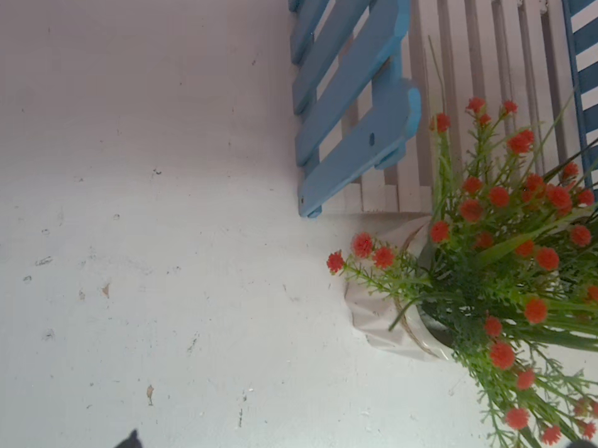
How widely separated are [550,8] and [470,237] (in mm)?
351

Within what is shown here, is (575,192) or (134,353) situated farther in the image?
(134,353)

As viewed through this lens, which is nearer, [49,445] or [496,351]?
[496,351]

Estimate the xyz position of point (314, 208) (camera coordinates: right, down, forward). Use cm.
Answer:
(1.2, -1.0, 28.2)

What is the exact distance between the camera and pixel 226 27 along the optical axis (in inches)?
12.11

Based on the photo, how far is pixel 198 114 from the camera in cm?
29.4

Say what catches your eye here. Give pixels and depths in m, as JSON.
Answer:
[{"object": "red-orange plant", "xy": [529, 271], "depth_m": 0.180}]

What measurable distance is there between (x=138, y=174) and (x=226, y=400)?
0.14m

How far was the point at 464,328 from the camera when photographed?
7.96 inches

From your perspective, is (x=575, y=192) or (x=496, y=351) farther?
(x=575, y=192)

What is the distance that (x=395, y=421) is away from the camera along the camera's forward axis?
12.01 inches

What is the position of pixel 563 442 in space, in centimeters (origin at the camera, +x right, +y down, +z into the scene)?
(22.8, 17.6, 33.6)

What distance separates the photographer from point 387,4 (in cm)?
16.8

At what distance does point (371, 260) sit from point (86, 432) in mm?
189

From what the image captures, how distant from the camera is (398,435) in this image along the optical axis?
304 millimetres

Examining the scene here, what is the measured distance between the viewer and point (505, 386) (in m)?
0.18

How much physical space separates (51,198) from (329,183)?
16.1 cm

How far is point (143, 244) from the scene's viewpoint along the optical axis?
273 mm
